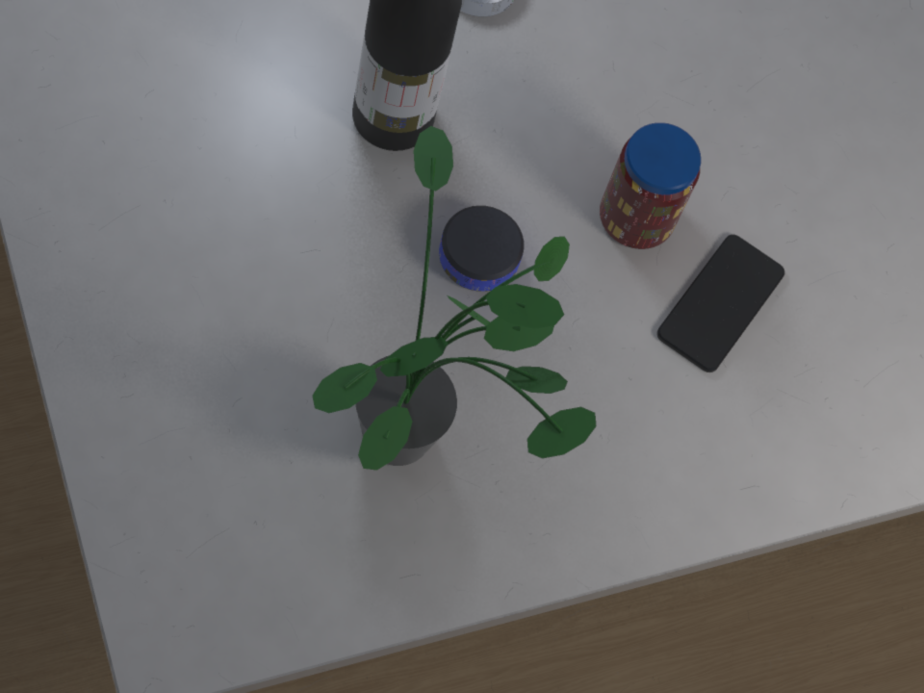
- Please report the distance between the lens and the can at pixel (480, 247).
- 219 centimeters
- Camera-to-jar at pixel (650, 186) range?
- 213 centimeters
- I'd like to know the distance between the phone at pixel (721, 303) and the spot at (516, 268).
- 22 centimeters
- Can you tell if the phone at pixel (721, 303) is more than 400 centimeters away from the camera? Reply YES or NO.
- NO
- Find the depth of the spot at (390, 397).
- 205 centimeters
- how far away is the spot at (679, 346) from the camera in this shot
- 220 centimeters
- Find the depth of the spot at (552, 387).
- 186 centimeters
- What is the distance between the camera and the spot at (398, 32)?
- 205 centimeters
